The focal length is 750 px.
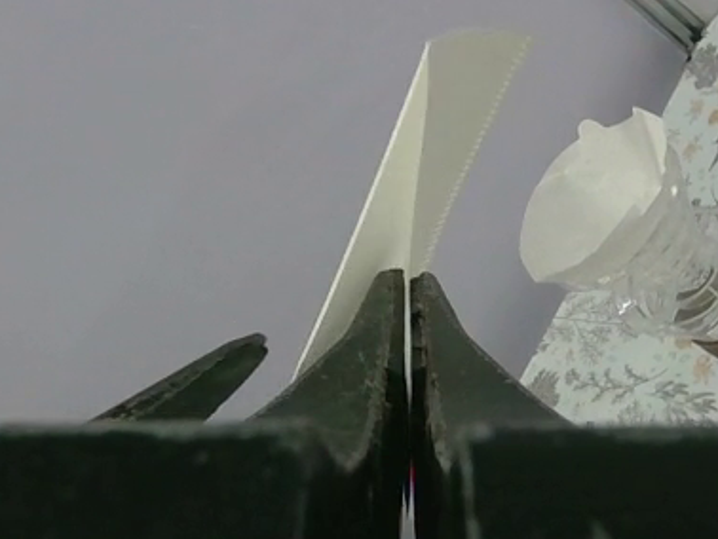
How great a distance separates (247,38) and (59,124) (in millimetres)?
192

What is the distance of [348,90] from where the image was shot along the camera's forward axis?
76.5cm

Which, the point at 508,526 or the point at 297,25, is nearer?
the point at 508,526

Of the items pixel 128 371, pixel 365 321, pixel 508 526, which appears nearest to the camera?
pixel 508 526

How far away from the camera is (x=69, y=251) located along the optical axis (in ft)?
2.32

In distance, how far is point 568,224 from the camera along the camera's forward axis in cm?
41.9

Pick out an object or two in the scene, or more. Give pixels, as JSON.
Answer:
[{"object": "filter", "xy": [430, 124]}]

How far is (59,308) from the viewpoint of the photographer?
0.71 meters

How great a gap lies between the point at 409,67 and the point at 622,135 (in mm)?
403

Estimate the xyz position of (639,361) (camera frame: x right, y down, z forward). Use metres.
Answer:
(0.251, 0.082, 0.656)

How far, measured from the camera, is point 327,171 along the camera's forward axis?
770mm

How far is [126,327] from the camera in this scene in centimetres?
73.2

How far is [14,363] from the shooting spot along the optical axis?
0.71m

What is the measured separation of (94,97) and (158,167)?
0.281ft

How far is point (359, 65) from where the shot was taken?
30.13 inches

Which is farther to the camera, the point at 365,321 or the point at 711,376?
the point at 711,376

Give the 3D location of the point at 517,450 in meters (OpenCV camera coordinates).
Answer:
(0.007, 0.008, 0.034)

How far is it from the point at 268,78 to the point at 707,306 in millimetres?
478
